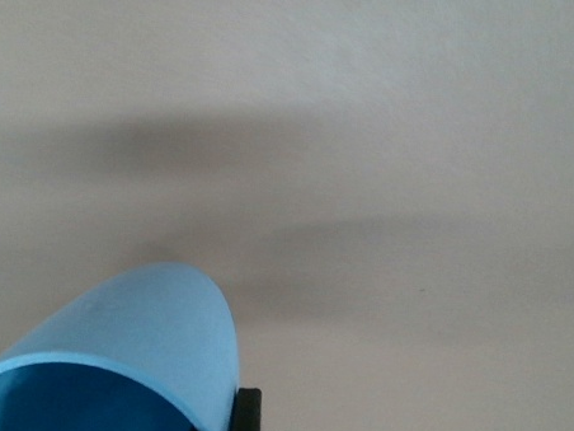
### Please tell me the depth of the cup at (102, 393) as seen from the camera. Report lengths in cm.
Depth: 18.9 cm.

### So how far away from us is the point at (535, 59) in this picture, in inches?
I'd estimate 10.4 in.

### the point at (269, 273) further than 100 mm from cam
Yes.

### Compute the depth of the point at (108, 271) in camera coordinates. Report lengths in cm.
About 28.2 cm.

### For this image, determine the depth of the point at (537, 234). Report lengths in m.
It's about 0.287 m away.

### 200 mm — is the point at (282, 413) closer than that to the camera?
No.

